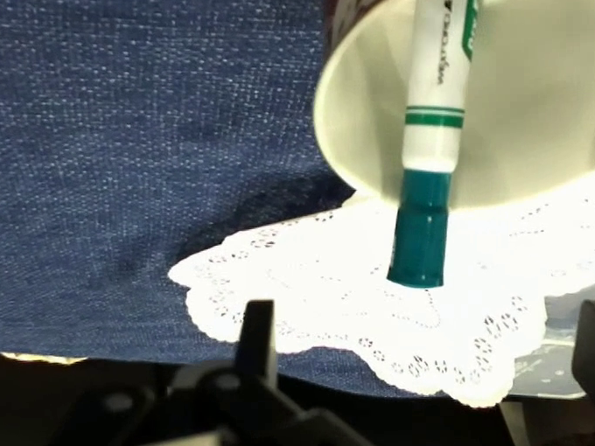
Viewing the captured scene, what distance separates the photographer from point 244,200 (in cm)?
35.5

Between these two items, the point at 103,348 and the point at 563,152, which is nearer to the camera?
the point at 563,152

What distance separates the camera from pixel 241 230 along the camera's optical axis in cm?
38.0

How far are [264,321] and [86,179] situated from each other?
8.77 inches

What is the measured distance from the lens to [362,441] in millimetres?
92

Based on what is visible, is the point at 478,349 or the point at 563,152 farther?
the point at 478,349

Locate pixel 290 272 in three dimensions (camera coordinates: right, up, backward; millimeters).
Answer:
(-4, -32, -409)

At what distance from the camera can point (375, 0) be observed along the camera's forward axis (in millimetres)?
144

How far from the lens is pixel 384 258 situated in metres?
0.396

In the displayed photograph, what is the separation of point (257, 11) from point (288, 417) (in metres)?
0.188

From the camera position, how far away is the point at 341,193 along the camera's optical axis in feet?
1.143

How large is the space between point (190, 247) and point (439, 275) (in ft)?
0.765

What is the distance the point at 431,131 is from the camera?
0.180 meters

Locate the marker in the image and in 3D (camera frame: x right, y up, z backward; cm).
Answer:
(434, 128), at (3.8, 2.6, -18.0)

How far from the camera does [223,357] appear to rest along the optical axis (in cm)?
54.8

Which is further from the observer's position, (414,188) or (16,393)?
(16,393)

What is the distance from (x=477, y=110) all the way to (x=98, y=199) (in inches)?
8.83

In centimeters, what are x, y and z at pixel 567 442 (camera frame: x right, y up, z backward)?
(90.5, -73.5, -210.8)
